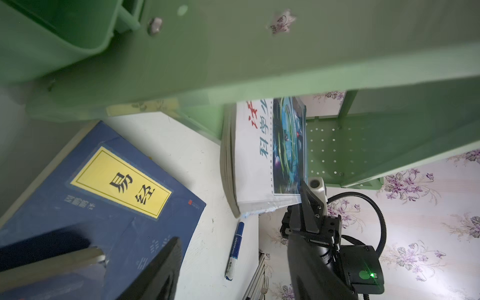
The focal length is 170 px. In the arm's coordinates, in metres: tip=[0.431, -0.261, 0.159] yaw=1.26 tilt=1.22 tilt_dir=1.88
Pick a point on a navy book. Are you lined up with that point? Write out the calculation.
Navy book: pixel (102, 193)
Spot straight below the gripper: (106, 220)
Error right in the picture ≈ -0.007 m
Error up in the picture ≈ 0.023 m
Picture right, in the arm's axes = (cos(yaw), sin(yaw)) = (cos(1.26), sin(1.26)) = (0.306, 0.952)
Picture up, in the arm's axes = (-sin(yaw), cos(yaw)) = (-0.952, 0.306)
Move = error right × picture right + error up × picture up = -0.007 × (0.306, 0.952) + 0.023 × (-0.952, 0.306) = (-0.024, 0.000) m
Target = tip + move = (0.431, -0.261) + (-0.024, 0.000) = (0.407, -0.261) m
Distance to move = √((-0.024)² + 0.000²) = 0.024 m
Lined up (within 0.02 m)? 0.024 ≥ 0.02, so no
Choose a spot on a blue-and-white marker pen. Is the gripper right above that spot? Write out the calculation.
Blue-and-white marker pen: pixel (237, 240)
Spot straight below the gripper: (106, 220)
Error right in the picture ≈ 0.341 m
Error up in the picture ≈ -0.135 m
Picture right, in the arm's axes = (cos(yaw), sin(yaw)) = (cos(1.26), sin(1.26)) = (0.306, 0.952)
Picture up, in the arm's axes = (-sin(yaw), cos(yaw)) = (-0.952, 0.306)
Move = error right × picture right + error up × picture up = 0.341 × (0.306, 0.952) + (-0.135) × (-0.952, 0.306) = (0.233, 0.283) m
Target = tip + move = (0.431, -0.261) + (0.233, 0.283) = (0.664, 0.022) m
Distance to move = √(0.233² + 0.283²) = 0.367 m
Lined up (within 0.02 m)? 0.367 ≥ 0.02, so no
